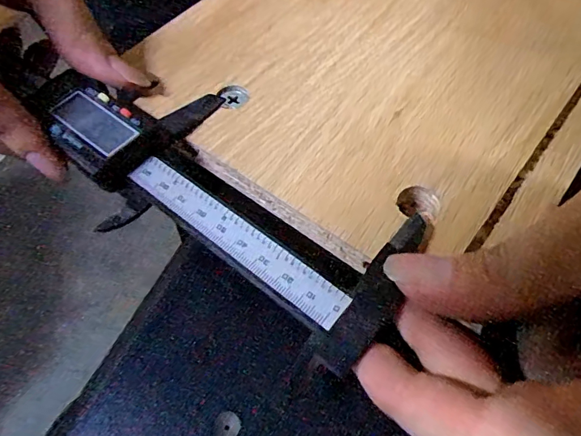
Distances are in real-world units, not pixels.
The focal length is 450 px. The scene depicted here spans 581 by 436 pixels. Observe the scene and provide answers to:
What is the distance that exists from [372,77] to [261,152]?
0.062 m

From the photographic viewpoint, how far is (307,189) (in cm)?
16.7

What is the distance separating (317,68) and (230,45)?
45 millimetres

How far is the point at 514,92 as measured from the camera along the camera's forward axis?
0.188 meters

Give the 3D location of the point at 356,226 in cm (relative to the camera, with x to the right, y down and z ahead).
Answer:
(2.3, 0.3, 15.8)

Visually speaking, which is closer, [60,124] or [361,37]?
[60,124]

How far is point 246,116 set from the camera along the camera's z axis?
0.189 m

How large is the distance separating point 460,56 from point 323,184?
0.308 feet

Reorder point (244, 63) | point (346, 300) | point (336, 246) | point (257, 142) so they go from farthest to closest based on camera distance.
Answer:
point (244, 63), point (257, 142), point (336, 246), point (346, 300)

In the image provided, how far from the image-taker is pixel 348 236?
15.6cm

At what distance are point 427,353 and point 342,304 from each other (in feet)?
0.093

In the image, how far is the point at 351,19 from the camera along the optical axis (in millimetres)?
221

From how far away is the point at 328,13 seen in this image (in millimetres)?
224

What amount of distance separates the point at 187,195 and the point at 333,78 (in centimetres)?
8.6

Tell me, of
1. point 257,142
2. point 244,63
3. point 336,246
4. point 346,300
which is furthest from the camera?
point 244,63

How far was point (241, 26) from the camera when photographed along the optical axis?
0.726 feet

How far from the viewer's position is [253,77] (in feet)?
0.662

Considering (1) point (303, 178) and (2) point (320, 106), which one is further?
(2) point (320, 106)

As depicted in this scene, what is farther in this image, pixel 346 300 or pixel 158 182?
pixel 158 182

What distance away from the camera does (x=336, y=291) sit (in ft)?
0.460

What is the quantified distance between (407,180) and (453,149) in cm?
2.5

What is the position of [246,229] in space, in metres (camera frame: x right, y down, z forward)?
(-0.015, 0.004, 0.155)

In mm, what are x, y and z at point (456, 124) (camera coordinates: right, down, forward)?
(67, -38, 181)
